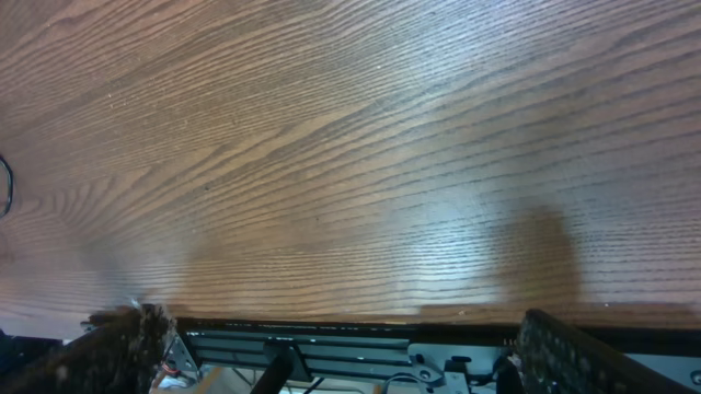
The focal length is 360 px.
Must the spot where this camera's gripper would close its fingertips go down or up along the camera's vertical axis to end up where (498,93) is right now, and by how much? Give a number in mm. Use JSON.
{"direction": "up", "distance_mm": 100}

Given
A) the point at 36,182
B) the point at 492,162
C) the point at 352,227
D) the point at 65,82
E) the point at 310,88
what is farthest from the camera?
the point at 36,182

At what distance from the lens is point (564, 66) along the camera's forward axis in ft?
0.682

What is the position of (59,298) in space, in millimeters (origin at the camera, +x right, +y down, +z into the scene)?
(-492, 176, 602)

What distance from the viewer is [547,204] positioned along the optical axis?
0.242 metres

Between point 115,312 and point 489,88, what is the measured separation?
0.609 meters

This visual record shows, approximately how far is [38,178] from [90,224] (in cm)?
9.4

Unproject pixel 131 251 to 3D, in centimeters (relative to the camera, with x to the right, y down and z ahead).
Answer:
(-28.1, 7.3, 46.0)

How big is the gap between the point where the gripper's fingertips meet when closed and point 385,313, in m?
0.259

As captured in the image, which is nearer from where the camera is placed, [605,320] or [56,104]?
[605,320]

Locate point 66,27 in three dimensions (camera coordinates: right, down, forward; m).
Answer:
(-0.276, -0.164, 0.345)

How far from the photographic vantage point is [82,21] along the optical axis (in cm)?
33.4

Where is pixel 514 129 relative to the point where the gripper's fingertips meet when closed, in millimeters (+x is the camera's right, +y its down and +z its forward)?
(110, -78, 137)

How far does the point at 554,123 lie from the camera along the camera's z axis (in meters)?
0.221

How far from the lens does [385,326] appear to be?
33.1 cm

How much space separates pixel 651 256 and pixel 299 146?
0.860ft

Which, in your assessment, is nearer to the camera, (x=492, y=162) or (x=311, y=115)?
(x=492, y=162)

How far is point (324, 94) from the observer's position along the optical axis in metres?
0.272

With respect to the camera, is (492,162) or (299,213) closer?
(492,162)

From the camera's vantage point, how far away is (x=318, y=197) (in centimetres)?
31.3

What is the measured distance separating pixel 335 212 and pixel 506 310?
16.2 centimetres

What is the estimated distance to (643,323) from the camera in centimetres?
25.0

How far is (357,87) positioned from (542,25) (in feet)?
0.397

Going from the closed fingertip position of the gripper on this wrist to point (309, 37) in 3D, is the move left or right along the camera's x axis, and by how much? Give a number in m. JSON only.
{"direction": "left", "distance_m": 0.027}

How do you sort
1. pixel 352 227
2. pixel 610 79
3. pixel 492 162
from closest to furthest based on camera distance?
pixel 610 79 → pixel 492 162 → pixel 352 227

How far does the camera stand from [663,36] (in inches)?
7.35

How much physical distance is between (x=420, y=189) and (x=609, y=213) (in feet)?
0.408
